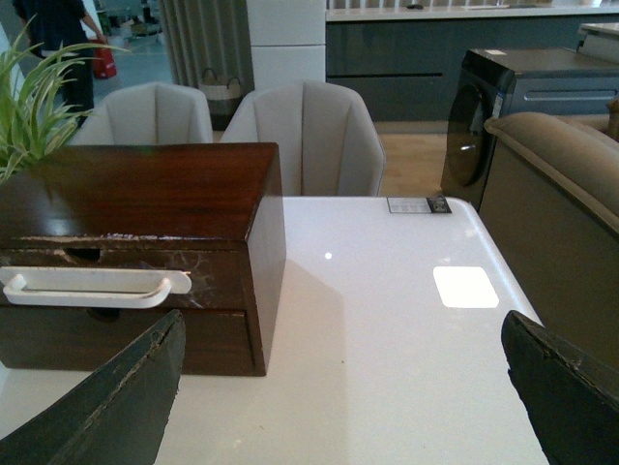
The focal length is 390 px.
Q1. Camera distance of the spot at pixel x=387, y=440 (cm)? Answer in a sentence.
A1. The range from the camera to the spot at pixel x=387, y=440 is 42.5 centimetres.

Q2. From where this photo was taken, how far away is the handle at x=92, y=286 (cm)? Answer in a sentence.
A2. The handle at x=92, y=286 appears at a camera distance of 39.7 centimetres.

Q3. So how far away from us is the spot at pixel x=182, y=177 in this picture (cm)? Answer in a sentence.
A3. The distance between the lens and the spot at pixel x=182, y=177 is 48.4 centimetres.

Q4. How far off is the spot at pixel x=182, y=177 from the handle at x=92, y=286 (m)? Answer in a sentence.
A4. The 3D distance between the handle at x=92, y=286 and the spot at pixel x=182, y=177 comes to 0.166 metres.

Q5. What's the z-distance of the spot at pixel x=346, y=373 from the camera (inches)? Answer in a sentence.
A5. From where the picture was taken, the spot at pixel x=346, y=373 is about 19.6 inches away.

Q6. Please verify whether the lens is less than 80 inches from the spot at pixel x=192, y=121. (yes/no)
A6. Yes.

